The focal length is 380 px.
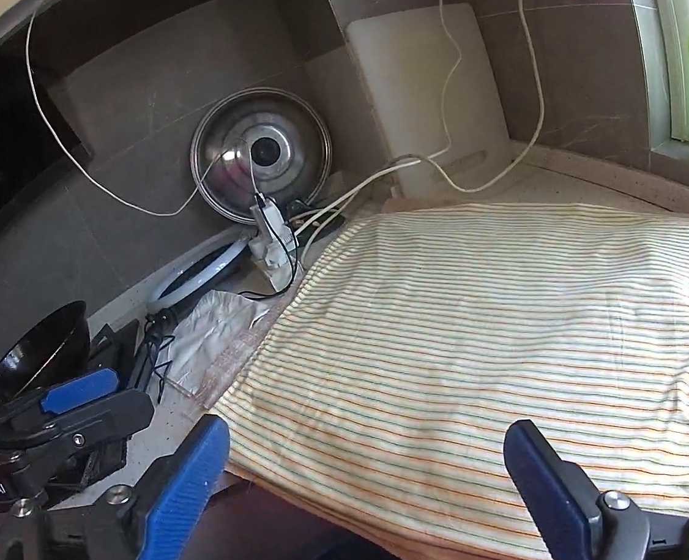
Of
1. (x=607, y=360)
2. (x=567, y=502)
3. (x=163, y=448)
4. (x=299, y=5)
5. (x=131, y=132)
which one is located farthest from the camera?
(x=131, y=132)

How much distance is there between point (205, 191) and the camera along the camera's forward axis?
0.74m

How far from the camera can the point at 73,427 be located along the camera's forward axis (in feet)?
0.36

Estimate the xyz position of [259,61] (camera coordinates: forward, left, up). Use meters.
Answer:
(0.710, 0.188, 0.479)

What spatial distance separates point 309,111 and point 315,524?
80.0cm

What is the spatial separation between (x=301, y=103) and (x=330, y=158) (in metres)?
0.14

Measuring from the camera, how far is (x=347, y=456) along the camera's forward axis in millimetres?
303

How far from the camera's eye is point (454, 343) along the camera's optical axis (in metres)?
0.36

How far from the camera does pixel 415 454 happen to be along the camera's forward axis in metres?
0.27

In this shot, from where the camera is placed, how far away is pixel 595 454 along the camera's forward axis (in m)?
0.20

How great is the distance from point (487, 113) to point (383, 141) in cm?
23.8

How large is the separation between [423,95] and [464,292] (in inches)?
15.53

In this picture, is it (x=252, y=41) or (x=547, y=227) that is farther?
(x=252, y=41)

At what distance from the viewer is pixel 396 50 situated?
22.02 inches

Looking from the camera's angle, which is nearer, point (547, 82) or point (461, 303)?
point (461, 303)

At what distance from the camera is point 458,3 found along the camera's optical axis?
556 mm

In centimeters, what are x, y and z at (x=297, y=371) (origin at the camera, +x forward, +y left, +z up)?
(40.7, 5.2, -10.1)

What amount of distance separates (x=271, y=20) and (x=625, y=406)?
895mm

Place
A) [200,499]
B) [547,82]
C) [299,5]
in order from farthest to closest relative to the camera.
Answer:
1. [299,5]
2. [547,82]
3. [200,499]

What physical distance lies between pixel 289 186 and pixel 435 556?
0.72 metres

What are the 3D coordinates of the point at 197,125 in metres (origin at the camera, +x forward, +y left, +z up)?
(0.715, 0.314, 0.333)

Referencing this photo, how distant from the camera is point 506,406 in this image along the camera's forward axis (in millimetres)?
270

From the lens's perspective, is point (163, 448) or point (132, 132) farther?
point (132, 132)
